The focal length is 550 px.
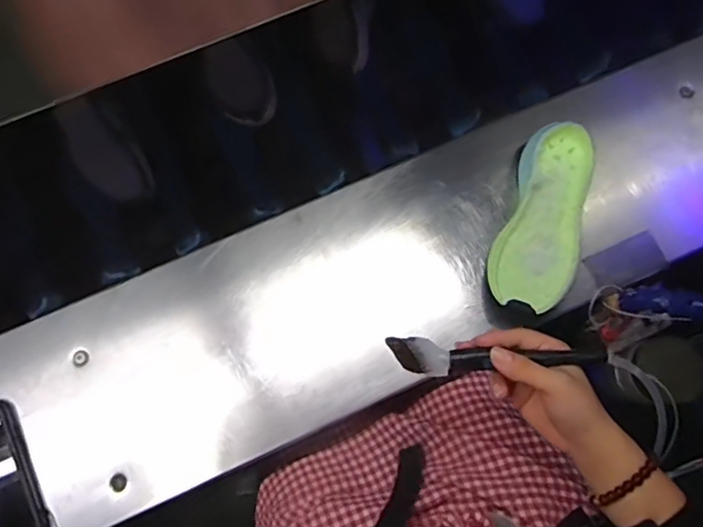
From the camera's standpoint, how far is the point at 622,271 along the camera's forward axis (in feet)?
2.002

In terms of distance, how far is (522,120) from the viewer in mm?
668

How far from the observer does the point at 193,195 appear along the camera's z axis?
2.319 ft

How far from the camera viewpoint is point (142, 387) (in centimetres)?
59.4

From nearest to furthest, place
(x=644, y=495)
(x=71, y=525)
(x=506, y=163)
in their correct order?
(x=644, y=495) < (x=71, y=525) < (x=506, y=163)

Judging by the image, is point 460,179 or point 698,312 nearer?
point 698,312

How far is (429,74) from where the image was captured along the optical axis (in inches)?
27.86

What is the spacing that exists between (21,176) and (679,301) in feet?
2.504

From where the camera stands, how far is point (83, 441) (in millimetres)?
578

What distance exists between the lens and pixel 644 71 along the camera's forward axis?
0.672 m

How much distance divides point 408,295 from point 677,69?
44.3cm

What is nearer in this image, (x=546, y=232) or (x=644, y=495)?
(x=644, y=495)

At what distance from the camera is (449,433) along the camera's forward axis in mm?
598

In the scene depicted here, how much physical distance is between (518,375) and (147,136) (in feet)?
1.743

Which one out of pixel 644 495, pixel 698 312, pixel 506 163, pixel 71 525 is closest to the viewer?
pixel 644 495

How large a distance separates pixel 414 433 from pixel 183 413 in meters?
0.255

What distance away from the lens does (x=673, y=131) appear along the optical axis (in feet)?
2.164

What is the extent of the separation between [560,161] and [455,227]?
13.7 centimetres

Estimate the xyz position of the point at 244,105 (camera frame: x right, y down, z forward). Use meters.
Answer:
(-0.133, -0.196, 0.683)

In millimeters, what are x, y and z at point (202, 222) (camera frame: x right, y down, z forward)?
(-190, -52, 705)

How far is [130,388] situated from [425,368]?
1.089ft

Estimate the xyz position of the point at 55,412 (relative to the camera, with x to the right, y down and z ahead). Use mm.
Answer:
(-313, 158, 583)

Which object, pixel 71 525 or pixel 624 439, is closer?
pixel 624 439
